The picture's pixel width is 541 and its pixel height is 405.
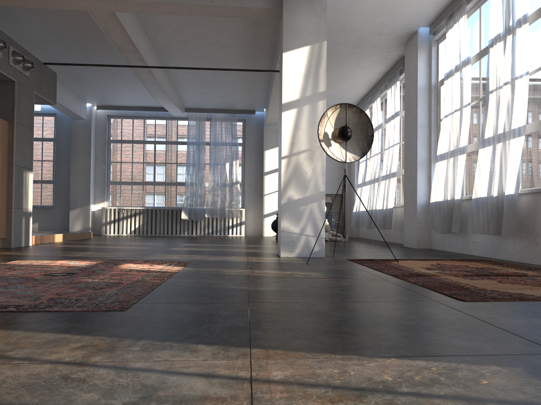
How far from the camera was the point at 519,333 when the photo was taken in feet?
6.46

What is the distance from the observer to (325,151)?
5578 millimetres

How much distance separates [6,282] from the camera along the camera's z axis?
10.9ft

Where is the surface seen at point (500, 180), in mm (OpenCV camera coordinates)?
(2595, -405, 5791)

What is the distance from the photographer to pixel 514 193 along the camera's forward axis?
17.9 ft

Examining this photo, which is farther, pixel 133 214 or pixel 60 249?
pixel 133 214

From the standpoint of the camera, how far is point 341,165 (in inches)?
601

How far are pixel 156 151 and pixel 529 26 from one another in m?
11.5

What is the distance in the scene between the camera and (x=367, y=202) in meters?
12.3

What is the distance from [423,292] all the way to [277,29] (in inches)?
266

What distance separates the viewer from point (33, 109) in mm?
8213

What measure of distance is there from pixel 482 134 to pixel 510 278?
121 inches

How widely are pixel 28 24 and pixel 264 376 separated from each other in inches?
364

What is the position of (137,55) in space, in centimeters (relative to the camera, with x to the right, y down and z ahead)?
(-280, -288, 857)

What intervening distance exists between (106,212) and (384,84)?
9.13 metres

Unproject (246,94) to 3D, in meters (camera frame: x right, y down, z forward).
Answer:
(-1.20, -3.26, 12.91)

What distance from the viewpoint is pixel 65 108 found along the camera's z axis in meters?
12.7

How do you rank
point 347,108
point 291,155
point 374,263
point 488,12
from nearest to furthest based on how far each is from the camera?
point 374,263 → point 347,108 → point 291,155 → point 488,12

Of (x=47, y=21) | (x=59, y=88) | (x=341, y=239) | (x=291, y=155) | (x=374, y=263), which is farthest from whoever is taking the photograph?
(x=59, y=88)

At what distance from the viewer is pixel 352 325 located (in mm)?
2090

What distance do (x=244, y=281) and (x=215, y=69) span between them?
6312mm

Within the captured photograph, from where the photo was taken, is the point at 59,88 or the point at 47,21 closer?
the point at 47,21

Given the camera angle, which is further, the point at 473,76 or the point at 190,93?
the point at 190,93
